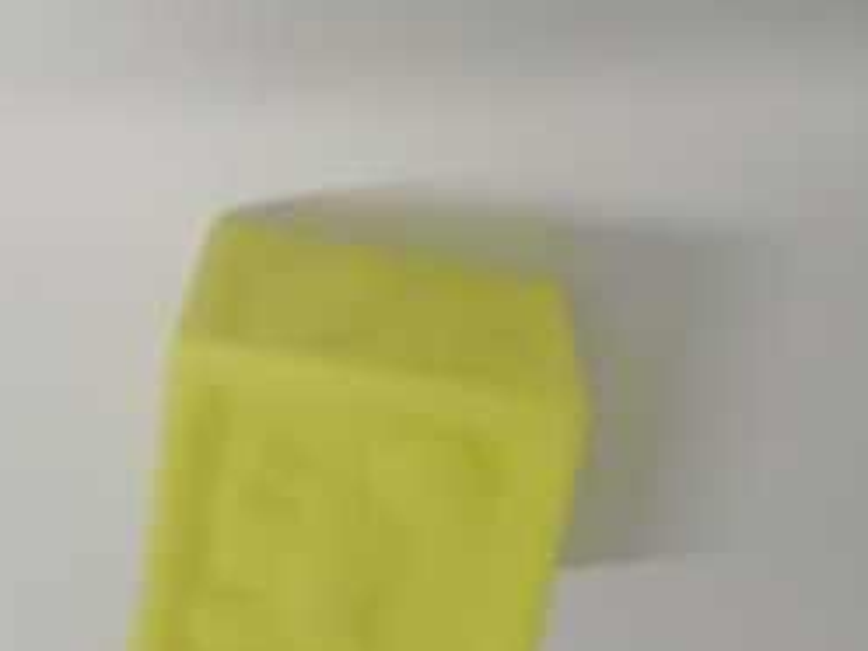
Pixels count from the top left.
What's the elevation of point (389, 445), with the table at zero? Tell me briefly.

Point (389, 445) is 56 mm above the table.

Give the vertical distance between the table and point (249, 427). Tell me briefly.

Point (249, 427) is 58 mm above the table.

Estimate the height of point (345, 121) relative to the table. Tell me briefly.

Relative to the table, the height of point (345, 121) is 0 mm.

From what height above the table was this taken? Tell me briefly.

The lens's height over the table is 264 mm.

